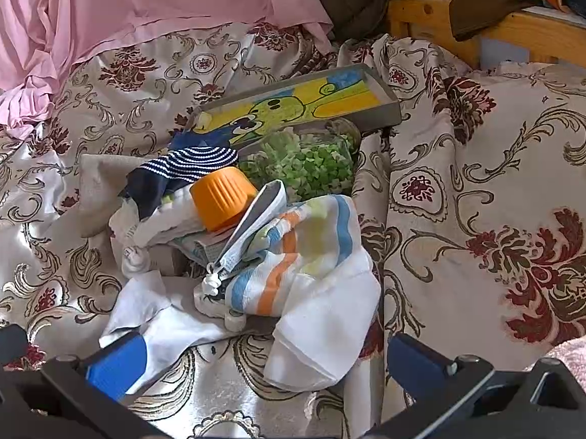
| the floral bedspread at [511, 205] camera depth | 31.8 cm |
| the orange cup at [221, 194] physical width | 5.0 cm |
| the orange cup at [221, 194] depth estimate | 29.5 cm |
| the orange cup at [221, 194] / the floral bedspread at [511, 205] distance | 28.1 cm |
